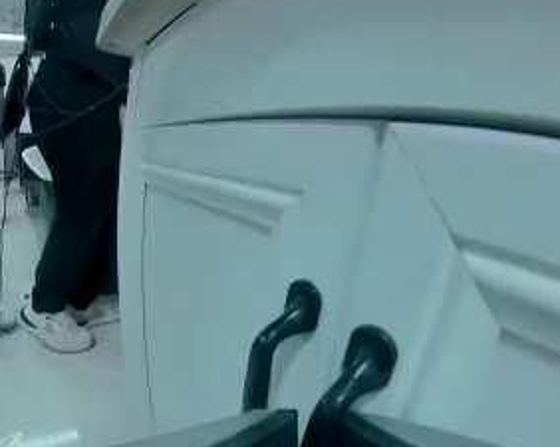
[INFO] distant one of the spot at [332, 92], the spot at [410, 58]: The spot at [332, 92].
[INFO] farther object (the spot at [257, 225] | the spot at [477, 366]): The spot at [257, 225].
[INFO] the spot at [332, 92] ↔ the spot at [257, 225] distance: 3 inches.
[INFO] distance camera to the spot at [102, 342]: 39 inches.
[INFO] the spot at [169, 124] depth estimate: 9 inches.
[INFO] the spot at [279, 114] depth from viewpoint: 5 inches.
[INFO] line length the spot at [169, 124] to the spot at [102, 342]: 42 inches.
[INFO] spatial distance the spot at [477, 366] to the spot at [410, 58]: 4 inches.
